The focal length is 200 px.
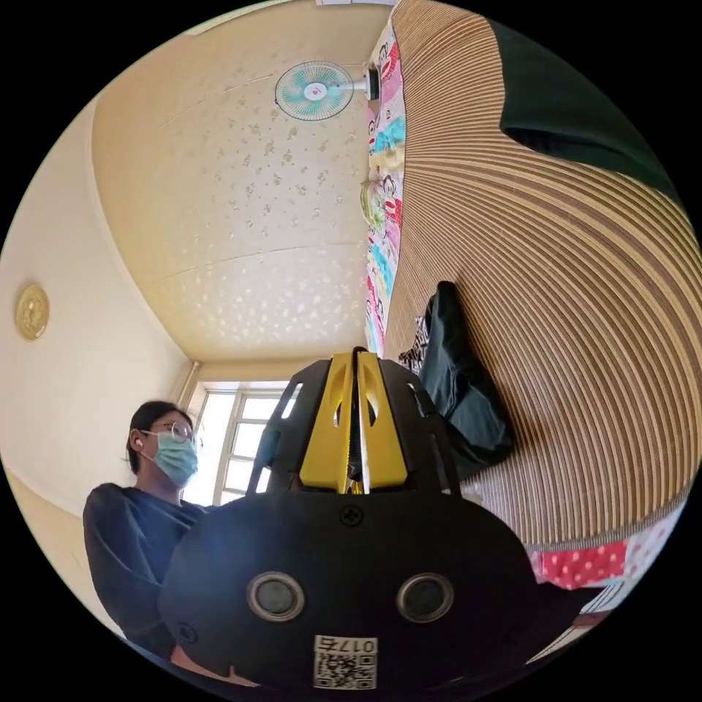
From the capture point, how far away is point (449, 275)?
0.340 metres

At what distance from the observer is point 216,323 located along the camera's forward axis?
181.1 cm

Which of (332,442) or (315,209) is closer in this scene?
(332,442)

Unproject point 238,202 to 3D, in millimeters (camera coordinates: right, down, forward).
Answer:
(-726, -994, 970)

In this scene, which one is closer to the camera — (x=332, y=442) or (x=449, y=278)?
(x=332, y=442)

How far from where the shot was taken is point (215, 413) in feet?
7.092

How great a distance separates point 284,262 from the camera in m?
1.391

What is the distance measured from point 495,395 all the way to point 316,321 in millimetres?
1772

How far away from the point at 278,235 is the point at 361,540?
1.550 m

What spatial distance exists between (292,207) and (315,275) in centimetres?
54.6

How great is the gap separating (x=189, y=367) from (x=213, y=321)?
3.469 feet

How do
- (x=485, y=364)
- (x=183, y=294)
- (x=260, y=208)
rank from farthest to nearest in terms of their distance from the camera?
(x=183, y=294)
(x=260, y=208)
(x=485, y=364)

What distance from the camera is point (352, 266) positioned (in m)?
1.445

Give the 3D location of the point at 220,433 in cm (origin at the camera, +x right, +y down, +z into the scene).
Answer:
(-154.0, 89.1, 201.7)

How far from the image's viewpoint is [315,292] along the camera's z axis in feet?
5.326

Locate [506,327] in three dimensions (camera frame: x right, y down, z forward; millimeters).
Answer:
(192, -37, 210)

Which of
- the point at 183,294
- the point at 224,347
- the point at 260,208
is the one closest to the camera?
the point at 260,208

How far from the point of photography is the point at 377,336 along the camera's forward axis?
128.8 centimetres

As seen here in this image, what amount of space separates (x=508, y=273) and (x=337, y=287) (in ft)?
4.945

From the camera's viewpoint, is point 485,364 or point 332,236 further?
point 332,236

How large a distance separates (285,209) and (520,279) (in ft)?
4.524

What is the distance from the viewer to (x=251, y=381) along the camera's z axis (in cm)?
214.5

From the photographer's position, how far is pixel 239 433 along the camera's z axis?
202.6cm
